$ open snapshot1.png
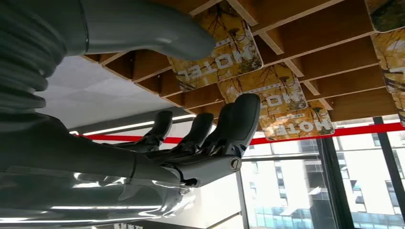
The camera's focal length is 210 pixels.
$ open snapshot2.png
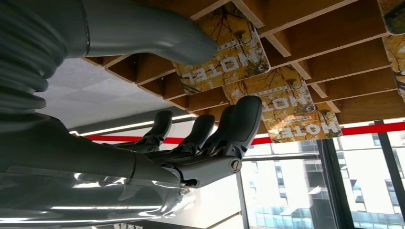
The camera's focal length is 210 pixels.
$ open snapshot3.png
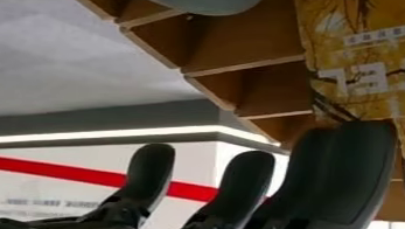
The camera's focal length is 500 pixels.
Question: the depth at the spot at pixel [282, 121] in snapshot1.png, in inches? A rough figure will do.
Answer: 7

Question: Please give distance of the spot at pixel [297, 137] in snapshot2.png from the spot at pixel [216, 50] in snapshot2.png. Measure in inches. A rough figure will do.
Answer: 4

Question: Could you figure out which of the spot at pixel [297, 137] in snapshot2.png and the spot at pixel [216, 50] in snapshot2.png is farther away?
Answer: spot at pixel [297, 137] in snapshot2.png

